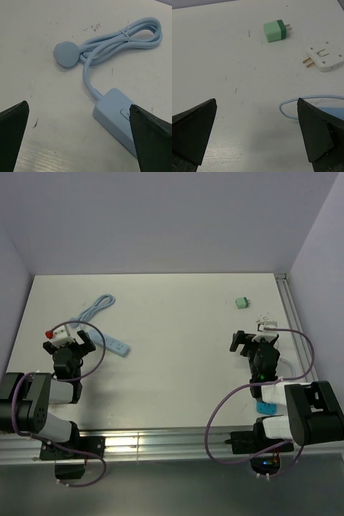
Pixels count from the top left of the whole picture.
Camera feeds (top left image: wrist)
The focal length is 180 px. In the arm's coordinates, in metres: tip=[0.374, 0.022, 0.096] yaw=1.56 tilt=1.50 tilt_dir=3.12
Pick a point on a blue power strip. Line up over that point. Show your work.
Blue power strip: pixel (118, 119)
Going straight down, the gripper lands at: (68, 139)
Error right in the picture ≈ 0.057 m
Error up in the picture ≈ 0.020 m
Picture right, in the arm's axes = (cos(yaw), sin(yaw)) = (cos(1.56), sin(1.56)) = (0.011, 1.000)
Picture up, in the arm's axes = (-sin(yaw), cos(yaw)) = (-1.000, 0.011)
Move = error right * picture right + error up * picture up = 0.057 * (0.011, 1.000) + 0.020 * (-1.000, 0.011) = (-0.019, 0.057) m
New position = tip + move = (0.374, 0.022) + (-0.019, 0.057) = (0.355, 0.079) m
Distance to move = sqrt((-0.019)^2 + 0.057^2) = 0.060 m
Lined up to begin with (within 0.02 m)? 0.060 >= 0.02, so no
